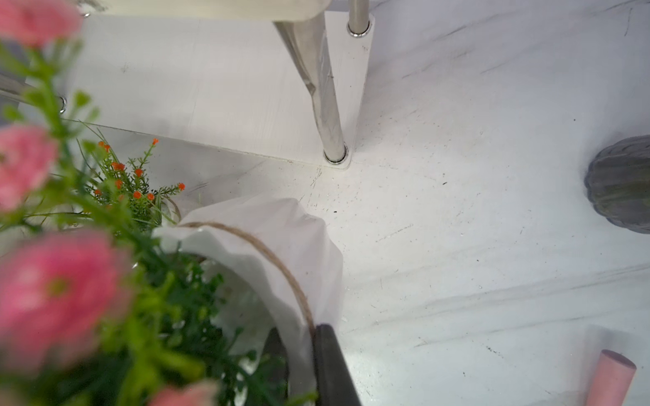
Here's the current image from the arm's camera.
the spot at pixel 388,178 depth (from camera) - 16.2 inches
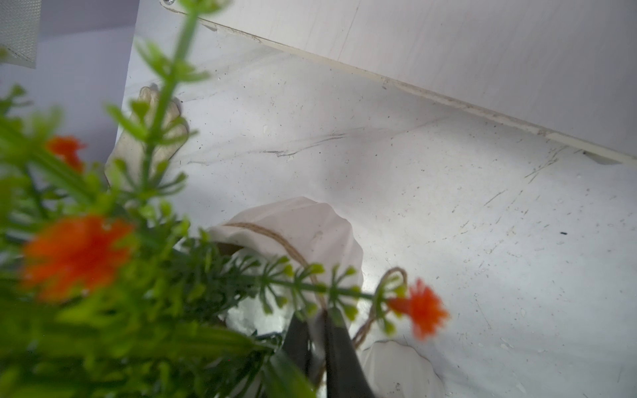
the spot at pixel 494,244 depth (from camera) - 8.2 inches
